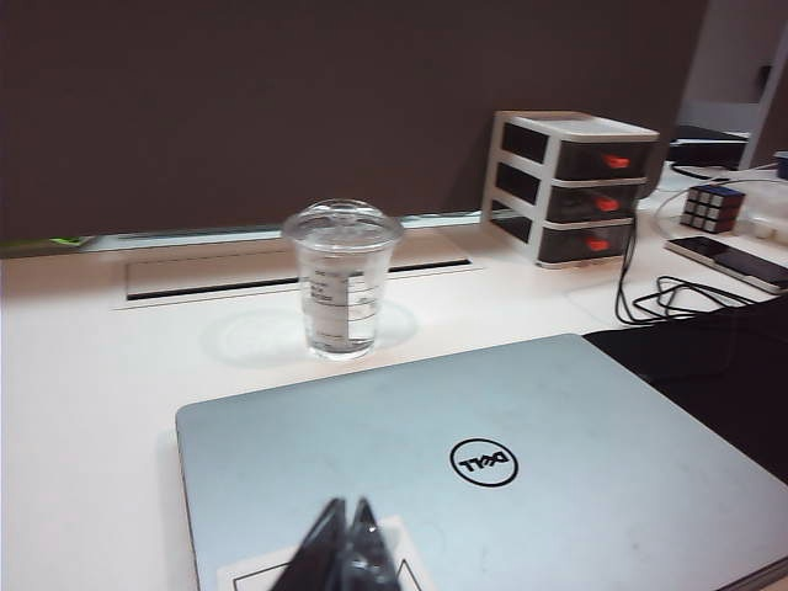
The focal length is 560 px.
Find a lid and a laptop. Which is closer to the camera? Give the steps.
Lid: pixel (335, 224), depth ≈ 43.5 cm
Laptop: pixel (532, 467), depth ≈ 32.8 cm
Compare the depths: 32.8 < 43.5
Answer: laptop
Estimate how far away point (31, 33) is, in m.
0.508
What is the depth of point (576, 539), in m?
0.284
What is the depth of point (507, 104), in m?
0.732
